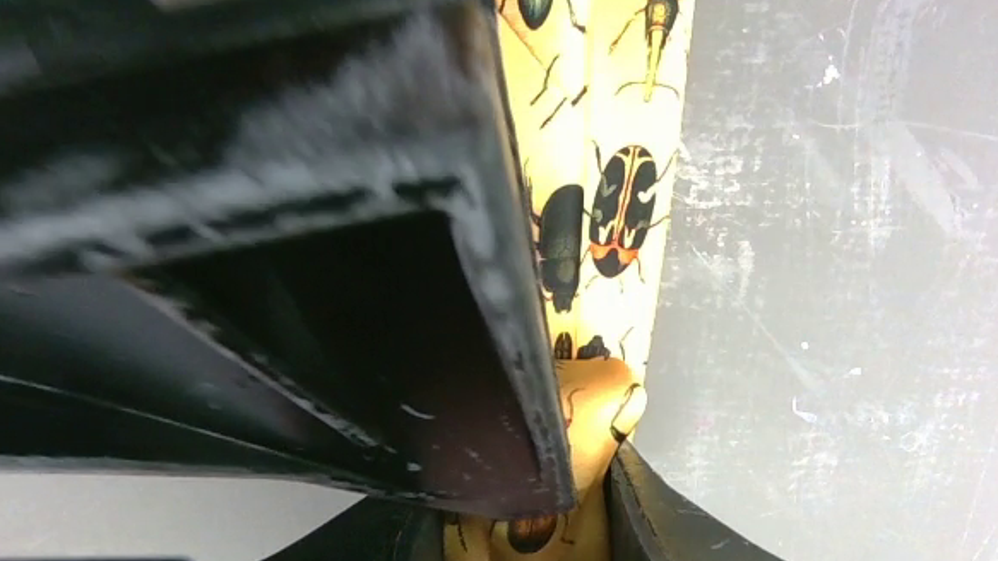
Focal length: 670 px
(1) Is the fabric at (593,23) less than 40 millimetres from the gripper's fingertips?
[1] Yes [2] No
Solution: 2
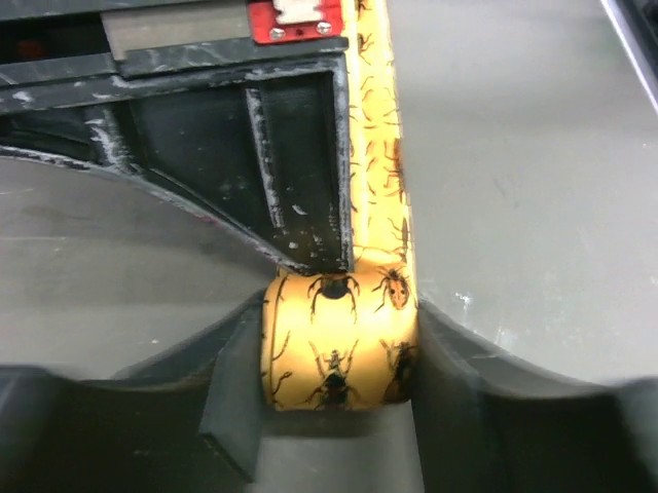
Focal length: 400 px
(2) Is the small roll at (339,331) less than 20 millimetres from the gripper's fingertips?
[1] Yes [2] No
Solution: 2
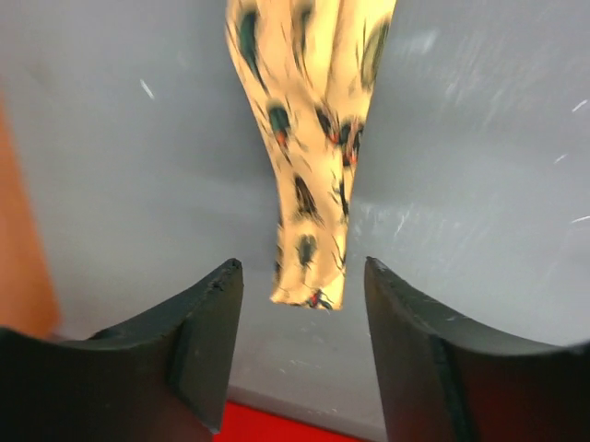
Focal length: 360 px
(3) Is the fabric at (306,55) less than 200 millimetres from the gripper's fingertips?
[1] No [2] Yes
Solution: 2
